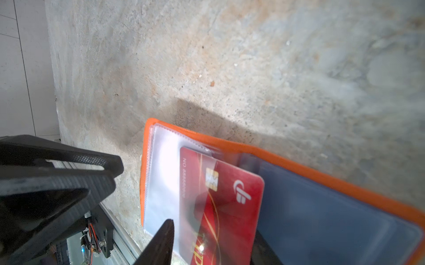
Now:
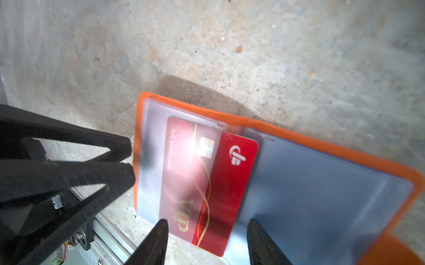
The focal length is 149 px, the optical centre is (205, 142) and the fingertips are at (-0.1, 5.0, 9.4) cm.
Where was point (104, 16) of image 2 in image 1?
[121, 63]
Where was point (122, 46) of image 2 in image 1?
[133, 85]
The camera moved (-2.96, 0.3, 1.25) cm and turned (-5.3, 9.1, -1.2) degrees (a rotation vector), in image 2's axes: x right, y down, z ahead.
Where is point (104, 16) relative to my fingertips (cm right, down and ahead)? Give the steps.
Match in image 1: (121, 63)
Lens distortion: small
Without the rotation = (121, 63) rotated by (5.3, -9.1, 1.2) degrees = (82, 31)
Disparity in x = 82 − 104 = -22 px
Pixels from centre = 82 − 205 = -123 px
Depth = (focal length × move right − pixels from centre × move ahead) / disparity = (149 × (-2.96) − (-123) × 1.25) / (-22) = (-441.04 − (-153.75)) / (-22) = -287.29 / (-22) = 13.1 cm
Right of the camera ≈ -8.9 cm
Down from the camera ≈ -10.5 cm
From the fingertips = (right, down, depth) − fingertips = (-8.9, -10.5, 13.1) − (-0.1, 5.0, 9.4) = (-8.8, -15.5, 3.7) cm
Between the fingers? no
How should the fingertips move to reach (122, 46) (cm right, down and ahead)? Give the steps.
Match in image 1: (133, 85)
Lens distortion: small
Without the rotation = (133, 85) rotated by (5.3, -9.1, 1.2) degrees = (98, 60)
Disparity in x = 98 − 122 = -24 px
Pixels from centre = 98 − 205 = -107 px
Depth = (focal length × move right − pixels from centre × move ahead) / disparity = (149 × (-2.96) − (-107) × 1.25) / (-24) = (-441.04 − (-133.75)) / (-24) = -307.29 / (-24) = 12.8 cm
Right of the camera ≈ -7.1 cm
Down from the camera ≈ -7.8 cm
From the fingertips = (right, down, depth) − fingertips = (-7.1, -7.8, 12.8) − (-0.1, 5.0, 9.4) = (-7.0, -12.8, 3.4) cm
Between the fingers? no
